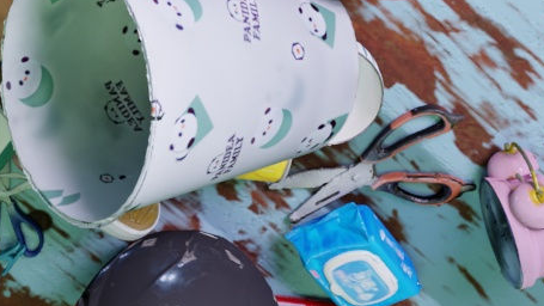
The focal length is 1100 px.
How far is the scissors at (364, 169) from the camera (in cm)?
117.3
